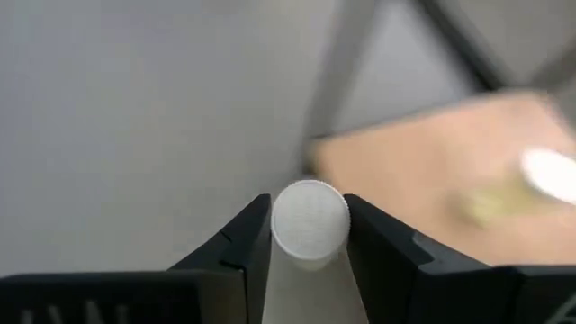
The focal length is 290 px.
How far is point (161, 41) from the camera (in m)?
0.28
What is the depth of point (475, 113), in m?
0.22
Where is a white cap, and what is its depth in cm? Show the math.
Pixel: (310, 219)
Edge pixels: (282, 190), (338, 250)
Size in the image = sqrt((338 - 282)^2 + (250 - 190)^2) = 82 px
Actual size: about 2.6 cm
Distance from the camera = focal length * actual size / size in the image = 290 * 2.6 / 82 = 9.2 cm
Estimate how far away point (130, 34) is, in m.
0.28
